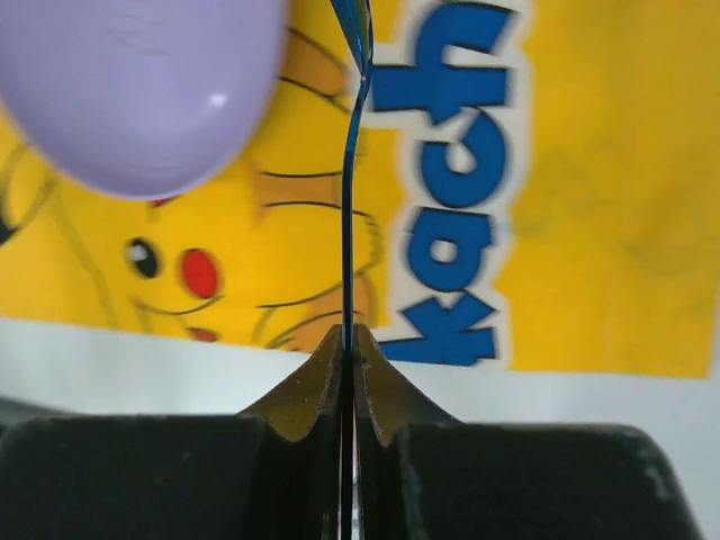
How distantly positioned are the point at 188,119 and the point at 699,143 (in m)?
0.255

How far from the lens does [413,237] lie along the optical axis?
0.238m

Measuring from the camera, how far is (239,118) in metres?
0.241

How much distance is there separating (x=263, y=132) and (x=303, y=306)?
0.106 meters

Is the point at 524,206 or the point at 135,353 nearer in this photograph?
the point at 524,206

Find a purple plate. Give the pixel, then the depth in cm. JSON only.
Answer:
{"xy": [135, 90], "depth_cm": 25.9}

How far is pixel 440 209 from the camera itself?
22.9 cm

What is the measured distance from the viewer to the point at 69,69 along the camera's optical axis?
0.858ft

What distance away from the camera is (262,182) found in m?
0.256

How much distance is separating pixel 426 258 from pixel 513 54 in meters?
0.105

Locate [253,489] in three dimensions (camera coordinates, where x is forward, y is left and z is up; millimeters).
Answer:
(30, 7, -15)

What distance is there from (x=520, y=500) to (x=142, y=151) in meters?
0.288

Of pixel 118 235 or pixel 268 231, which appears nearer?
pixel 268 231

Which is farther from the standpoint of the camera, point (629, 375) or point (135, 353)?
point (135, 353)

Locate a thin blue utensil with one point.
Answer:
(348, 203)

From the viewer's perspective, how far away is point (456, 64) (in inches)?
8.02

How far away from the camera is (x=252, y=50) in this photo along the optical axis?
8.98 inches

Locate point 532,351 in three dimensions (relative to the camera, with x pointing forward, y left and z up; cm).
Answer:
(23.9, -9.4, -4.2)

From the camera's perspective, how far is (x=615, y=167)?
19.7cm
